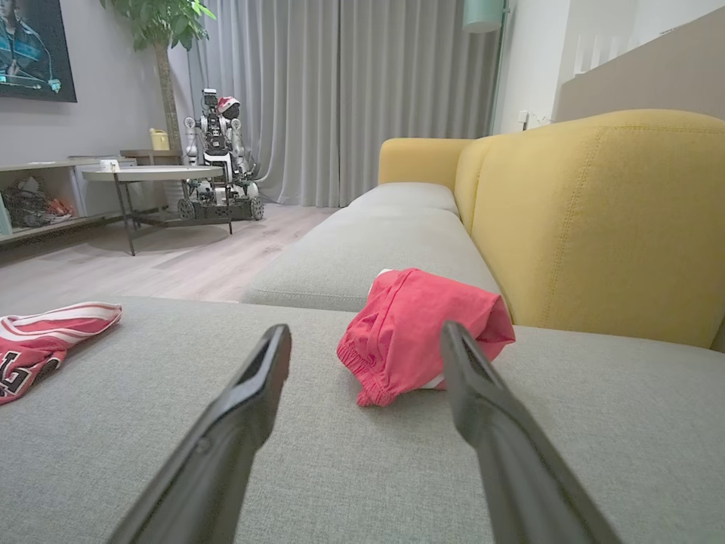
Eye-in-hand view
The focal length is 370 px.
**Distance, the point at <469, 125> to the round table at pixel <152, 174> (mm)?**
That's roughly 2576 mm.

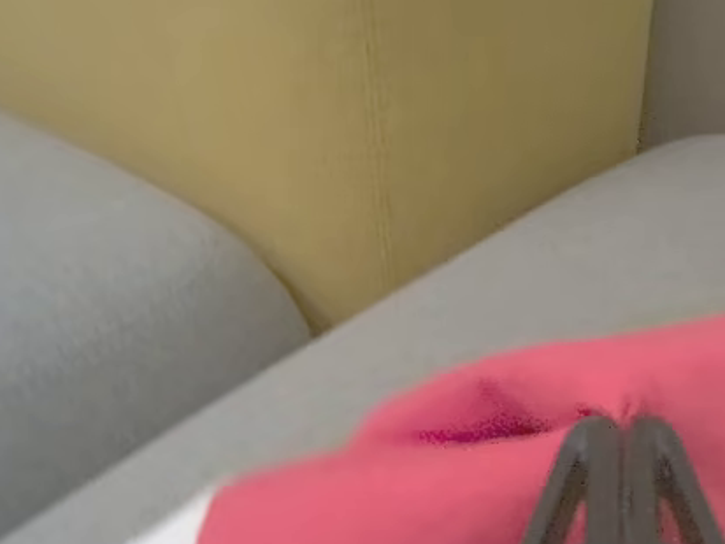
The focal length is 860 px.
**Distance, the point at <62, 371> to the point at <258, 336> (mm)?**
That's roughly 101 mm.

